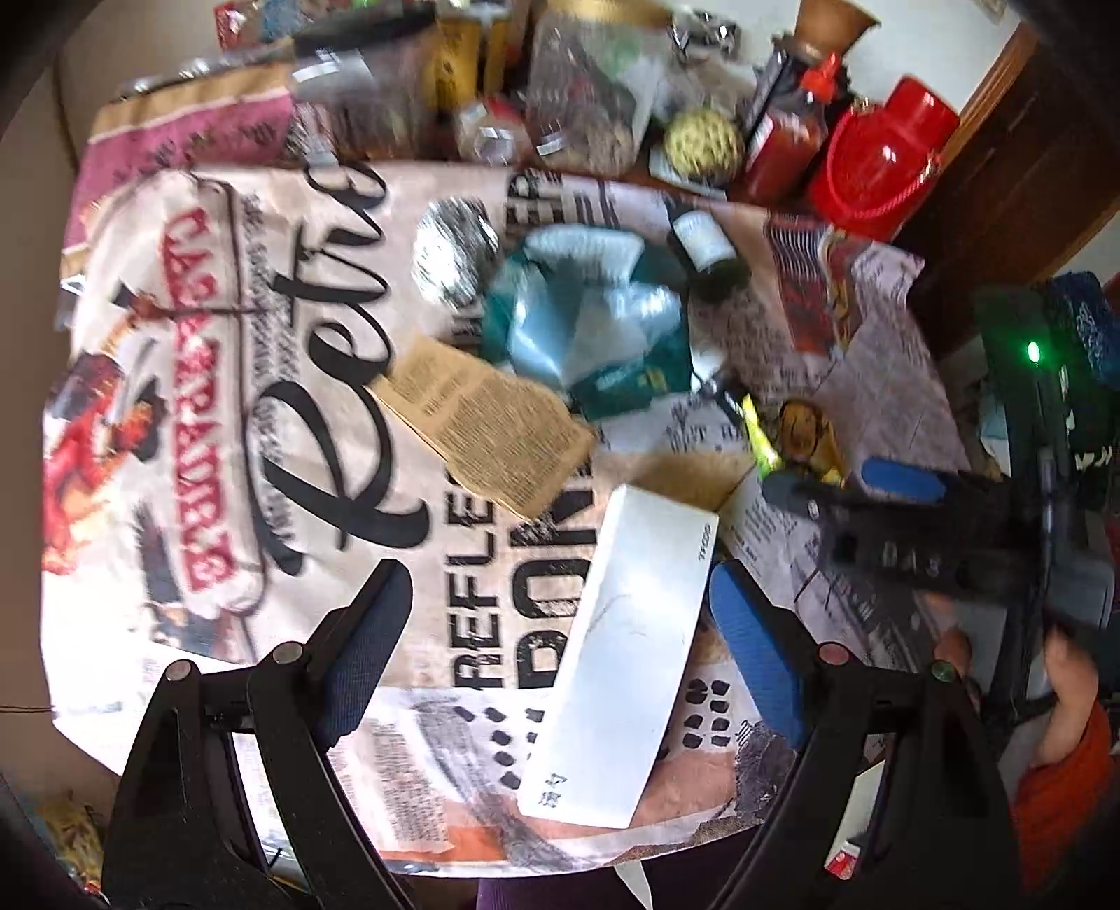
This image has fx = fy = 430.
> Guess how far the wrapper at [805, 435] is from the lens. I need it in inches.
About 8.3 inches.
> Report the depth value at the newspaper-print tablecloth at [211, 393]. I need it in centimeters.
The newspaper-print tablecloth at [211, 393] sits about 18.8 centimeters away.
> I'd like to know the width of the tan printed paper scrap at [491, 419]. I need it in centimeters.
Close to 4.3 centimeters.
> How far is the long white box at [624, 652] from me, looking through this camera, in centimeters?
About 16.5 centimeters.
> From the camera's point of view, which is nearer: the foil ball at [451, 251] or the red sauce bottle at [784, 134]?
The nearer one is the foil ball.
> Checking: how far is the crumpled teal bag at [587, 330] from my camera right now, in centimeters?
Depth: 17.5 centimeters.
